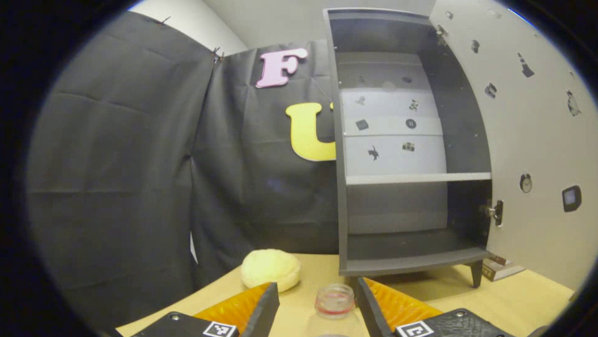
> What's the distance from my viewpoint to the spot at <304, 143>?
Maybe 34.6 in.
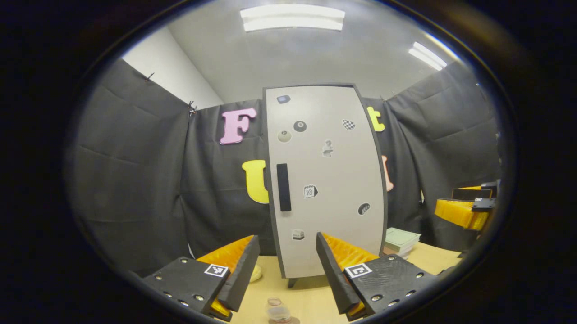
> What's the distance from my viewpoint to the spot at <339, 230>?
Maybe 16.7 in.
